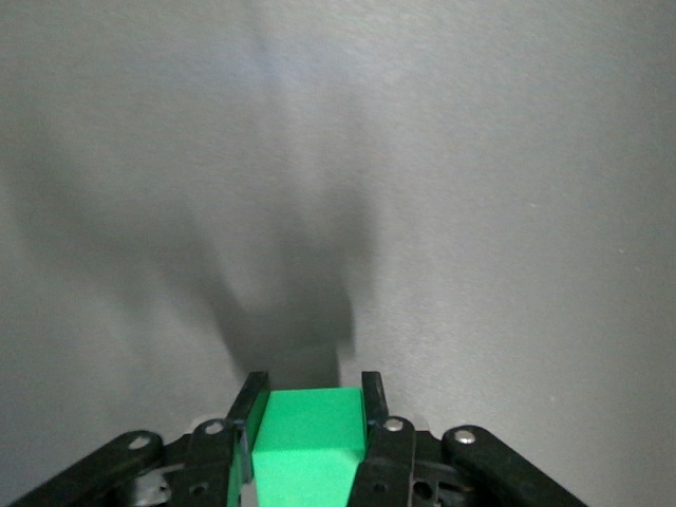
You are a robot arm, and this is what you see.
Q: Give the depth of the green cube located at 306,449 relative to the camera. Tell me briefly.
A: Maybe 12.2 cm.
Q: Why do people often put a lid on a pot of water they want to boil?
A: The lid keeps heat in, so the water boils sooner.
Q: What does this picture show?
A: A black robot gripper has a bright green block between its fingers, in front of a plain grey surface.
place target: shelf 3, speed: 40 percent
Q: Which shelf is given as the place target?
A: Shelf 3
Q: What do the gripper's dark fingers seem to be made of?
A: Black plastic or coated metal
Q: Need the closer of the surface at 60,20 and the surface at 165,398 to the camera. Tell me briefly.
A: The surface at 60,20 is closer to the camera.
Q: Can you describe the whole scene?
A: A plain grey surface fills most of the view, with soft dark shadows on the left and in the middle. At the bottom edge, a black jointed gripper with silver screws has a green block between its fingers.
